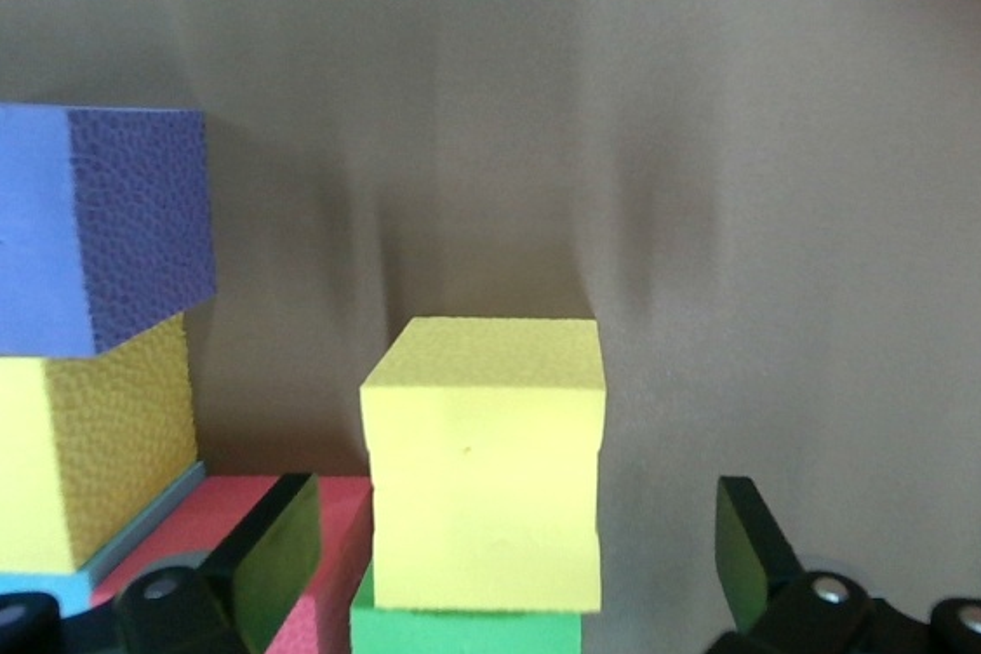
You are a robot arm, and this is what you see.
the blue-violet block at 101,226 sideways correction = 0.103 meters left
tool tip to the blue-violet block at 101,226 along axis = 0.008 meters
finger alignment to the yellow block at 484,463 = 0.008 meters left / 0.015 meters up
